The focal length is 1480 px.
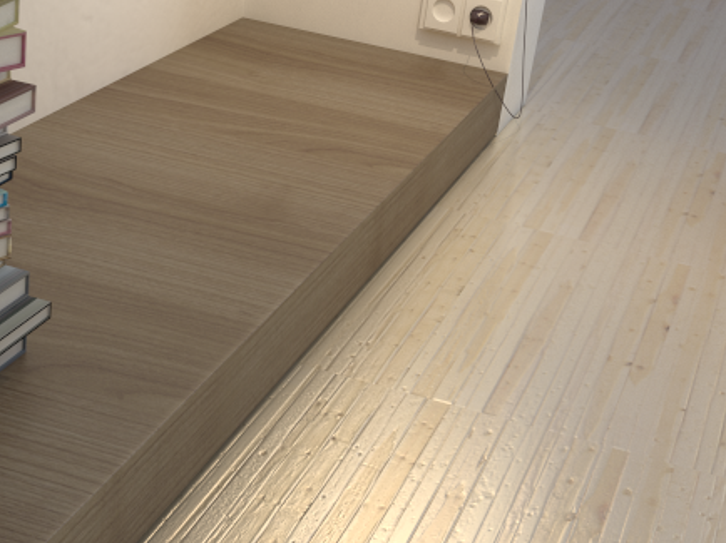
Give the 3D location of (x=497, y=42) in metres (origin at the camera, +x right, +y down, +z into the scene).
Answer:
(0.33, -0.56, 3.71)

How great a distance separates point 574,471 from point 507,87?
171 centimetres

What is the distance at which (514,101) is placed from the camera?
3.94 m

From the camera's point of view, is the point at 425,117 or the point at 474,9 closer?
the point at 425,117

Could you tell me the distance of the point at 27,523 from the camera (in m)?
1.63

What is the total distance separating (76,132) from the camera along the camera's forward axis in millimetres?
2888

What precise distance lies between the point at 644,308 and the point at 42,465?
4.86 feet

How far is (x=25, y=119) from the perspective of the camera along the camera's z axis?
2.88m

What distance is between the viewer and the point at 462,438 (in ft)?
7.57

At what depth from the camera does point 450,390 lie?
245 centimetres

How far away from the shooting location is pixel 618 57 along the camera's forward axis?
477cm

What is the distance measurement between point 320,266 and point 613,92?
213cm

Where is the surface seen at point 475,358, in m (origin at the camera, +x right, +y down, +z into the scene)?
(0.20, 0.15, 2.58)

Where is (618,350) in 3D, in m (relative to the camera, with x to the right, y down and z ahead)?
(0.46, 0.14, 2.70)

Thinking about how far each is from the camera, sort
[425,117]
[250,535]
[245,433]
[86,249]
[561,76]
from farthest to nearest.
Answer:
[561,76] > [425,117] > [86,249] > [245,433] > [250,535]

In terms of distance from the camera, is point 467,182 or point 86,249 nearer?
point 86,249

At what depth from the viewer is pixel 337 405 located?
2.35 m

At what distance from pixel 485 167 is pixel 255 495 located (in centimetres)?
166

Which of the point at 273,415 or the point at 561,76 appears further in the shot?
the point at 561,76

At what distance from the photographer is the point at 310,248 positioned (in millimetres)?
2508

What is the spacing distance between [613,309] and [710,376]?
11.2 inches

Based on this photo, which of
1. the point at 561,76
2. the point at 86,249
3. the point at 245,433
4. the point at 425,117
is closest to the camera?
the point at 245,433

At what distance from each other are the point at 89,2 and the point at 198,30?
0.62 meters
